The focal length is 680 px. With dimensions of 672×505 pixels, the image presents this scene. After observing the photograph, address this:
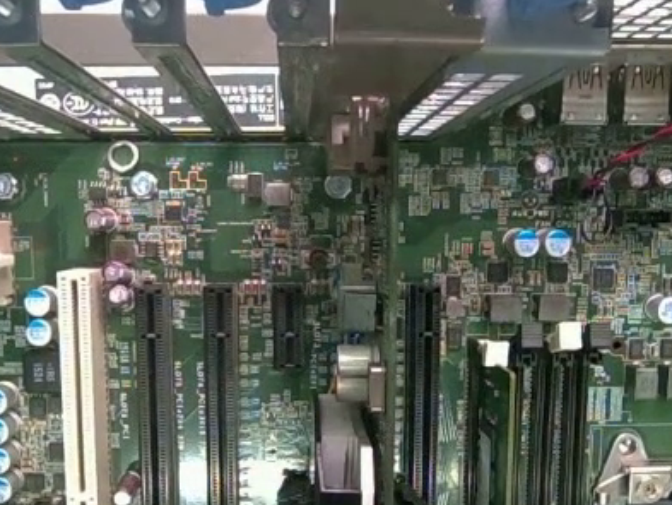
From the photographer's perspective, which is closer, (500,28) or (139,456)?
(500,28)

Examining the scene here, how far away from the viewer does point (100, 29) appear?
98 millimetres

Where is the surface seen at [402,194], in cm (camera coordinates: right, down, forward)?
(2.0, -1.8, 20.7)

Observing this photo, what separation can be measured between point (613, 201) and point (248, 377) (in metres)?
0.12

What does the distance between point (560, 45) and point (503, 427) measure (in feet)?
0.39

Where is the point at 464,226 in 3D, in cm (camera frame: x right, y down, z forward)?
(3.9, -0.8, 20.9)

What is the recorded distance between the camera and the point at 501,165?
0.685 feet

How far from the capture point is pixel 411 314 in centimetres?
20.5

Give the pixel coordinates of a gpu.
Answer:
(344, 473)

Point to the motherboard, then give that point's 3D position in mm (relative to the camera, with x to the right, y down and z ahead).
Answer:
(250, 387), at (-26, 42, 206)

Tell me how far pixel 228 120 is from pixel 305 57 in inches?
2.99

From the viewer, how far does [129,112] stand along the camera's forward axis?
16.3 centimetres

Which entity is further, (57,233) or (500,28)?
(57,233)

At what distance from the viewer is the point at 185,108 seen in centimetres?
19.5

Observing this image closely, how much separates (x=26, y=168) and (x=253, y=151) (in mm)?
68

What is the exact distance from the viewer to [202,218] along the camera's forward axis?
0.20m

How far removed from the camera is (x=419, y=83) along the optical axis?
0.404ft

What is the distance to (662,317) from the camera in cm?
20.9
